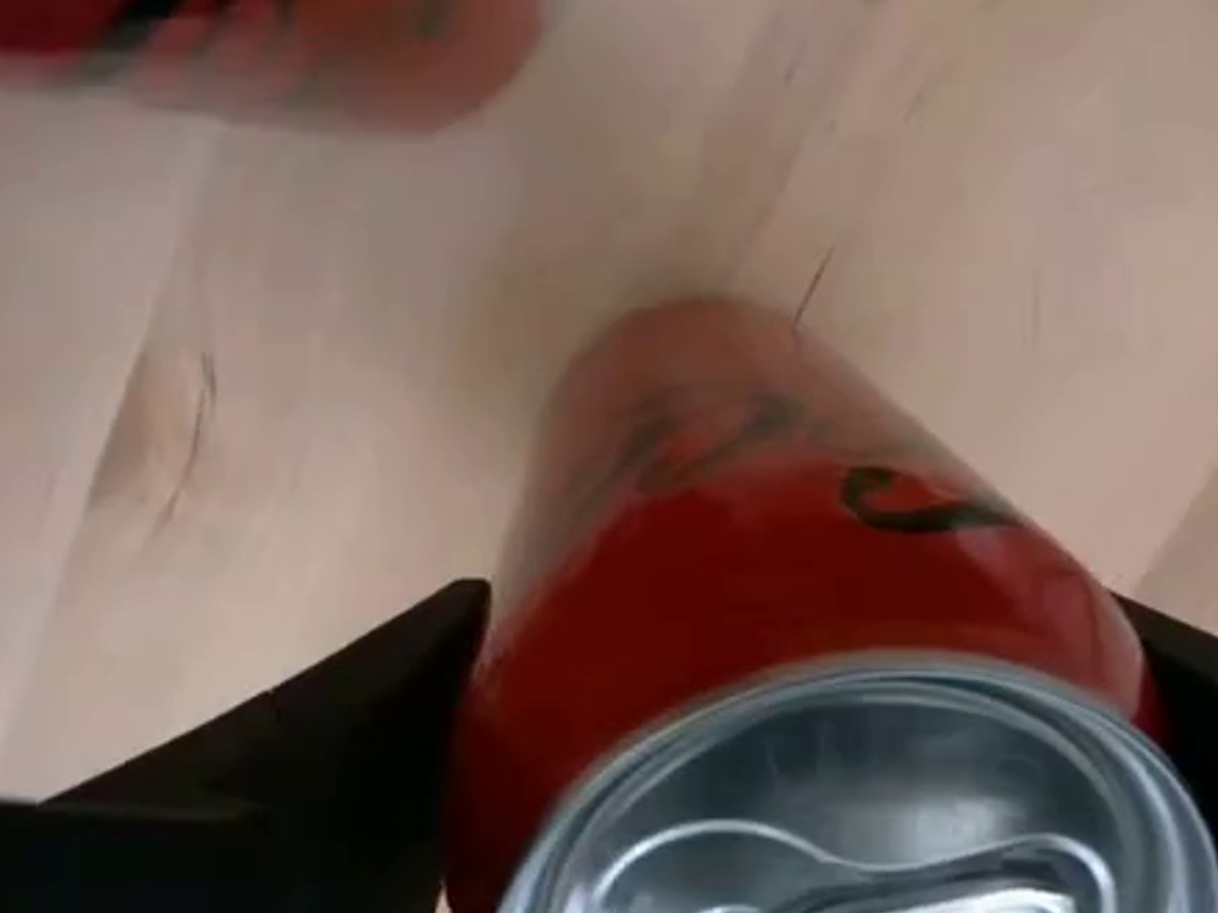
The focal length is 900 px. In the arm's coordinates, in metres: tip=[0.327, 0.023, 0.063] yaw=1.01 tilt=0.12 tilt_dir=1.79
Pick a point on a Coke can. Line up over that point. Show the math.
Coke can: pixel (808, 717)
Where the gripper would land: (781, 611)
Gap right in the picture ≈ -0.006 m (as if seen from straight overhead; perspective puts the point's pixel right of the landing spot)
Gap up in the picture ≈ 0.011 m (as if seen from straight overhead; perspective puts the point's pixel below the landing spot)
Picture right, in the arm's axes = (cos(yaw), sin(yaw)) = (cos(1.01), sin(1.01)) = (0.532, 0.847)
Picture up, in the arm's axes = (-sin(yaw), cos(yaw)) = (-0.847, 0.532)
Move = gap right * picture right + gap up * picture up = -0.006 * (0.532, 0.847) + 0.011 * (-0.847, 0.532) = (-0.013, 0.001) m
Target = tip + move = (0.327, 0.023) + (-0.013, 0.001) = (0.314, 0.024) m
Length of the move = sqrt((-0.013)^2 + 0.001^2) = 0.013 m
Already lined up (within 0.02 m)? 0.013 < 0.02, so yes
